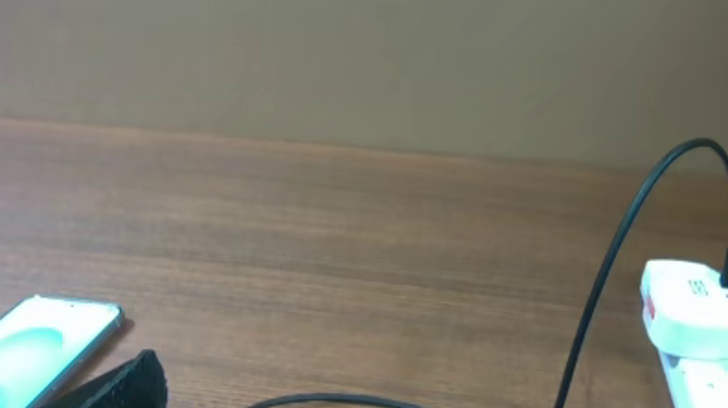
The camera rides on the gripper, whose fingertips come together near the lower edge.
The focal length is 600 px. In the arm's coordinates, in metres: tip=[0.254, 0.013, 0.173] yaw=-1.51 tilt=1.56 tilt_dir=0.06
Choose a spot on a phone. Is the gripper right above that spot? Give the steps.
Phone: pixel (15, 362)
Where the gripper would land: below the picture
Error right in the picture ≈ -0.234 m
Error up in the picture ≈ 0.180 m
Picture right, in the arm's axes = (cos(yaw), sin(yaw)) = (cos(-1.51), sin(-1.51)) = (0.061, -0.998)
Picture up, in the arm's axes = (-sin(yaw), cos(yaw)) = (0.998, 0.061)
Move = error right · picture right + error up · picture up = -0.234 · (0.061, -0.998) + 0.180 · (0.998, 0.061) = (0.165, 0.245) m
New position = tip + move = (0.254, 0.013) + (0.165, 0.245) = (0.419, 0.258) m
Length of the move = √(0.165² + 0.245²) = 0.295 m
Lined up (within 0.02 m)? 0.295 ≥ 0.02, so no
